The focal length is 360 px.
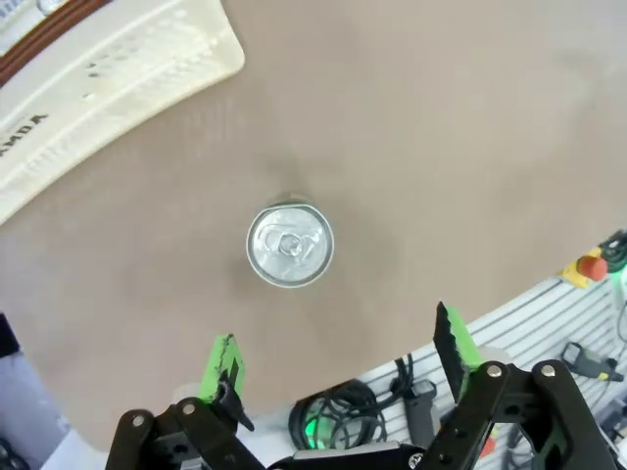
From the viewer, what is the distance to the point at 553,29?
0.317 m

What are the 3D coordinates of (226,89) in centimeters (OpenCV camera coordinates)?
(-8.5, -14.6, 31.5)

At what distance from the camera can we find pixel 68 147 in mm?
260

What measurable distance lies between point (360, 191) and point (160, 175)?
19.7 centimetres

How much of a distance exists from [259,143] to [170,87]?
3.89 inches

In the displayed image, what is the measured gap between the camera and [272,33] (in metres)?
0.308

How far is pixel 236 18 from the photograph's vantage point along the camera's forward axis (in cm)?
30.2

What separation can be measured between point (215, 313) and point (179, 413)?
265 millimetres

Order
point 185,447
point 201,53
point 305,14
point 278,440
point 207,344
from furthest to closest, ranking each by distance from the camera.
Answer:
point 278,440
point 207,344
point 305,14
point 201,53
point 185,447

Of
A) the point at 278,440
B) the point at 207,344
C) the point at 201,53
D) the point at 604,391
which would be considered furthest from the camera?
the point at 604,391

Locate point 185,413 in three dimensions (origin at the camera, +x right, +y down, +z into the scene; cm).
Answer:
(-3.8, 5.1, 9.2)

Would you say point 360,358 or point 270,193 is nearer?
point 270,193

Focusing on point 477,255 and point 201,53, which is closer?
point 201,53

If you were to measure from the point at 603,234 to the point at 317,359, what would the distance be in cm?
40.4

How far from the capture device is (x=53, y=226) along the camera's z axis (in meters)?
0.324

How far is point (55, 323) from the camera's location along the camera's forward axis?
342 millimetres

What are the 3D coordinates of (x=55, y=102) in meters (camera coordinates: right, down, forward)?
(-0.173, -0.092, 0.179)

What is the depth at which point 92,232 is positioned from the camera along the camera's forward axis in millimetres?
328

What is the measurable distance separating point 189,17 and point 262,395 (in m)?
0.360

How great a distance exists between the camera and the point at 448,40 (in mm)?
317

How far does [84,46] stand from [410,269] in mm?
334

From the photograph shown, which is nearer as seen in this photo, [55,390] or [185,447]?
[185,447]

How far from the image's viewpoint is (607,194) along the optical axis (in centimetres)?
35.4
